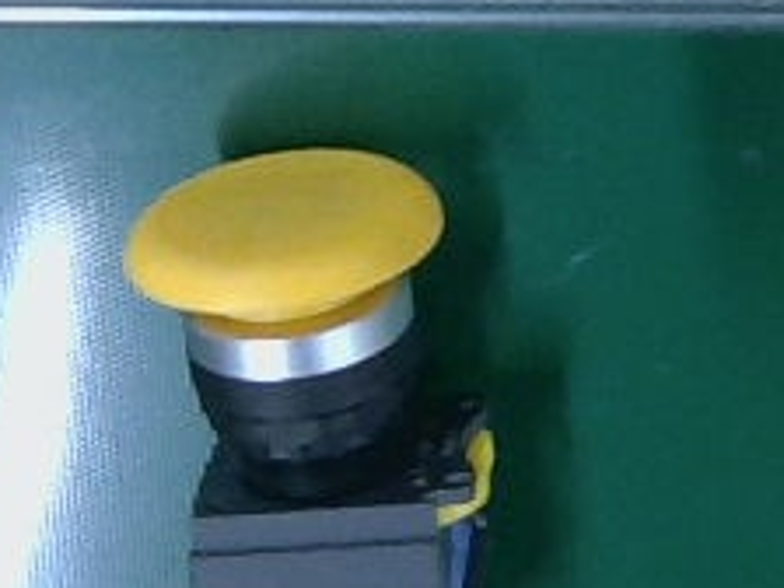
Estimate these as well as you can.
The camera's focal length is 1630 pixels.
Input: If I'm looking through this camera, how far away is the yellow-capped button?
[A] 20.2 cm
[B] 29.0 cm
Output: A
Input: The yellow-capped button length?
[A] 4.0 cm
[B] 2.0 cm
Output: A
